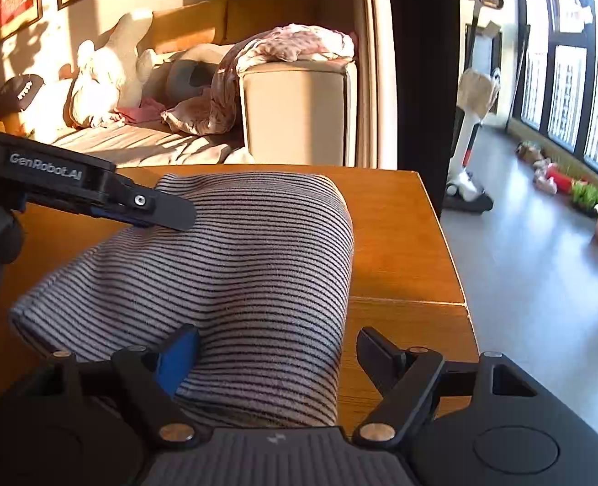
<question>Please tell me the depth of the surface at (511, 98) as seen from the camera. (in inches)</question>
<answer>The camera is 116.8 in from the surface at (511, 98).</answer>
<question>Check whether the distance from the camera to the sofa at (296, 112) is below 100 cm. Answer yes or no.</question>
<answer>Yes.</answer>
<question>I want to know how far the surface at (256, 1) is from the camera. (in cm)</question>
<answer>It's about 122.4 cm away.</answer>
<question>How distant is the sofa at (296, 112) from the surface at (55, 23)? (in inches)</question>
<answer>Approximately 78.5 in.</answer>
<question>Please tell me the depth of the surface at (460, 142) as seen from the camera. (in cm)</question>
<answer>Estimated at 144.0 cm.</answer>
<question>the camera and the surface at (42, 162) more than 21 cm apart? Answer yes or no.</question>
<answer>No.</answer>
